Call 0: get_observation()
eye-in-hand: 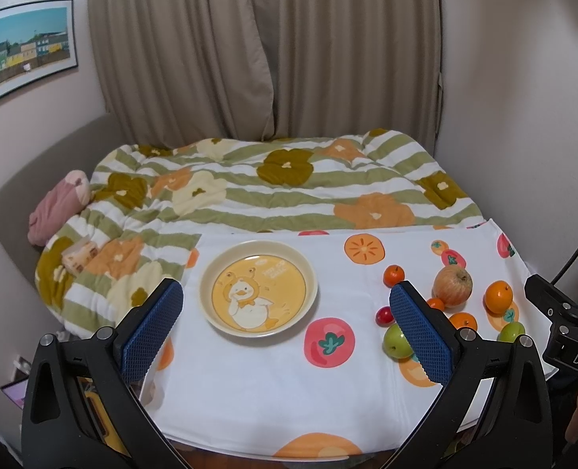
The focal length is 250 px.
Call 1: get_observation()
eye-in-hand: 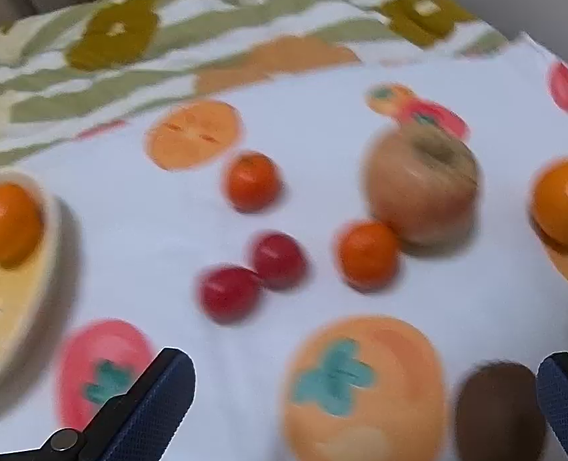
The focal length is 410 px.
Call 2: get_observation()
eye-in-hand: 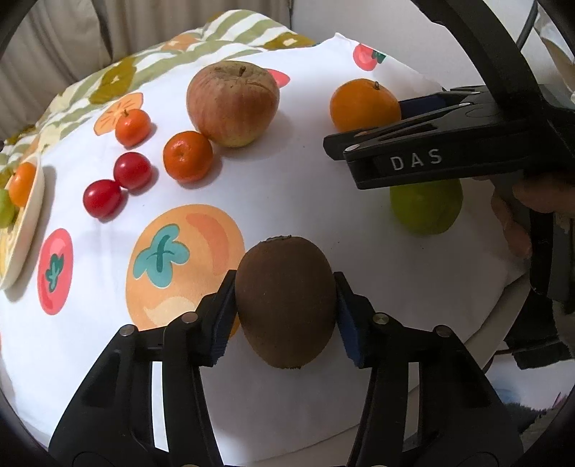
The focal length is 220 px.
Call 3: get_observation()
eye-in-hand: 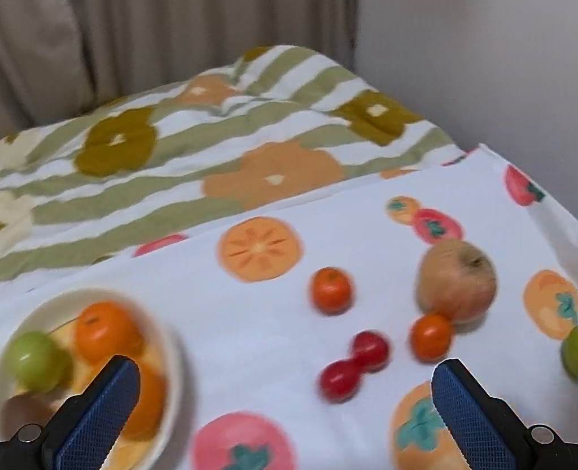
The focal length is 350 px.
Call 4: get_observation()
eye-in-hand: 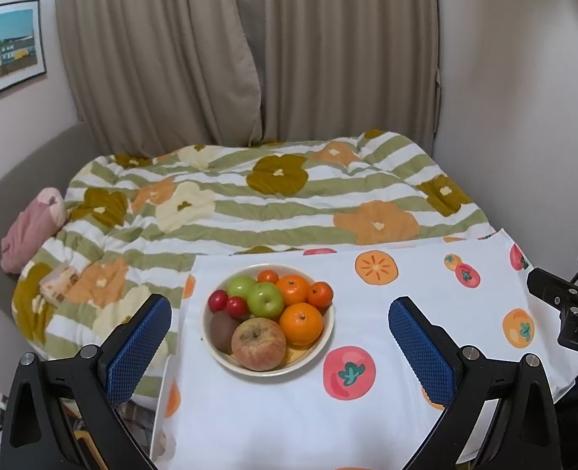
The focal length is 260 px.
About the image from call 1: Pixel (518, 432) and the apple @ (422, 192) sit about 13 centimetres from each other.
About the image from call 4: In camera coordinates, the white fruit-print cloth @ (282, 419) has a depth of 27 centimetres.
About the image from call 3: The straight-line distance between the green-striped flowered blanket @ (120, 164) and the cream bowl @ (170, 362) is 69 centimetres.
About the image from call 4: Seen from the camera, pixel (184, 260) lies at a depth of 76 centimetres.
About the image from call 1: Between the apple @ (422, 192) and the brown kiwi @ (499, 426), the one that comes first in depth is the brown kiwi.
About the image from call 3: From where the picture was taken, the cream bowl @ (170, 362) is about 23 centimetres away.
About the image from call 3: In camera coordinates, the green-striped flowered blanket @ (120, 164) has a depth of 78 centimetres.
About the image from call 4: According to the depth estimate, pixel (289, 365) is 31 centimetres from the camera.
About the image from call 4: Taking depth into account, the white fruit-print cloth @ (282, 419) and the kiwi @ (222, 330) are 15 centimetres apart.
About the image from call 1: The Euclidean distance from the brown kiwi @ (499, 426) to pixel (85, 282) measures 26 centimetres.
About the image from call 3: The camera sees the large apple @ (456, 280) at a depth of 24 centimetres.
